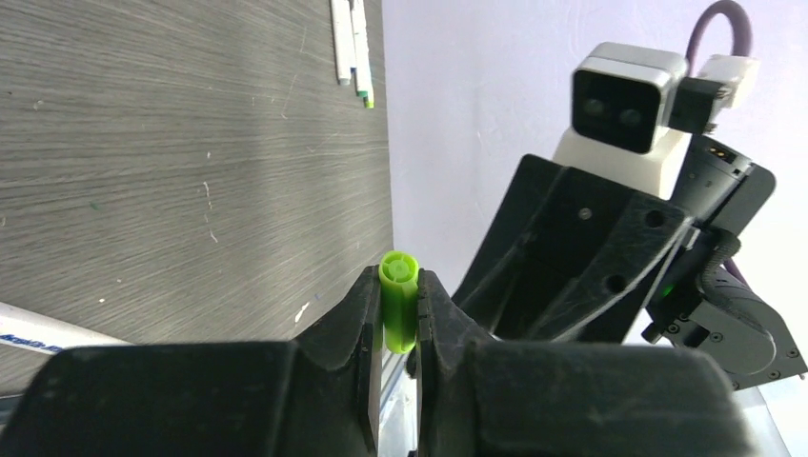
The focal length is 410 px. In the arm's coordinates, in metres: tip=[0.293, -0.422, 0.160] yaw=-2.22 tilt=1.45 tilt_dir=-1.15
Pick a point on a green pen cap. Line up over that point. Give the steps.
Green pen cap: at (399, 267)
Spot straight below the gripper: (95, 284)
Error right in the image: about -0.024 m, ignoring height (the point only appears right of the landing spot because of the viewpoint)
Error up in the image: about 0.002 m
Image right, in the arm's axes = (cos(yaw), sin(yaw)) = (cos(-2.22), sin(-2.22)) = (-0.605, -0.797)
Image up, in the arm's axes = (-sin(yaw), cos(yaw)) = (0.797, -0.605)
Move = error right * image right + error up * image up = -0.024 * (-0.605, -0.797) + 0.002 * (0.797, -0.605) = (0.016, 0.018) m
Target = tip + move = (0.293, -0.422) + (0.016, 0.018) = (0.309, -0.404) m
Distance to move = sqrt(0.016^2 + 0.018^2) = 0.024 m
Already lined up (within 0.02 m)? 0.024 >= 0.02, so no
